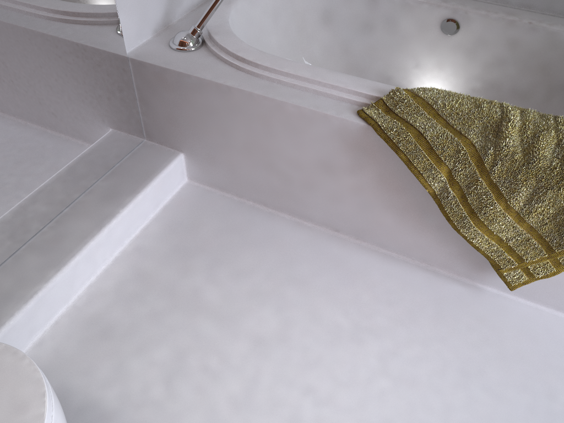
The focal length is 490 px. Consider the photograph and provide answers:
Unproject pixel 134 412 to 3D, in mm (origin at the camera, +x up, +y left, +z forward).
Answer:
(-495, 364, 1205)

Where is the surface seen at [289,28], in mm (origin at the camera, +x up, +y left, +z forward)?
(769, -34, 2051)

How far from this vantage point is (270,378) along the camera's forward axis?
1.28m

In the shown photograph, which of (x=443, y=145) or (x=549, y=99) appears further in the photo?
(x=549, y=99)

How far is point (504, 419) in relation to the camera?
1220 millimetres

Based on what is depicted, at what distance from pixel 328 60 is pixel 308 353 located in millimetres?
1346

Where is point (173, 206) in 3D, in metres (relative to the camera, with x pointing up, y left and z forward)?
(0.02, 0.38, 1.72)

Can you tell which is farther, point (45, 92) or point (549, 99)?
point (549, 99)

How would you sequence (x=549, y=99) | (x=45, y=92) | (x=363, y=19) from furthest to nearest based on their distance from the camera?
(x=363, y=19)
(x=549, y=99)
(x=45, y=92)

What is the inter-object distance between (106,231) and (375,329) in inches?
33.3

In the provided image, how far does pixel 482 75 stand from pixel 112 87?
140 cm

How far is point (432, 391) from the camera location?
1.27m

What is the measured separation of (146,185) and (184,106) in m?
0.29

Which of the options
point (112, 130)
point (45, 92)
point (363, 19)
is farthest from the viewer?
point (363, 19)

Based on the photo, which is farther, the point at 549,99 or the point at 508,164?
the point at 549,99

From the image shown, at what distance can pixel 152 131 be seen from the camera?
1.73 metres

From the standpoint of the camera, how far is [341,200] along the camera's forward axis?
1544 mm

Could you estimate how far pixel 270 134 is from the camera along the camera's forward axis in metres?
1.50

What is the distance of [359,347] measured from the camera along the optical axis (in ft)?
4.43

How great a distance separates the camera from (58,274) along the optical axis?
4.40 ft

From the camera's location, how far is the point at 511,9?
182 cm

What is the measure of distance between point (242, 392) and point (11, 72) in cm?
97

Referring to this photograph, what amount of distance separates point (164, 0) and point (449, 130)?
105 centimetres
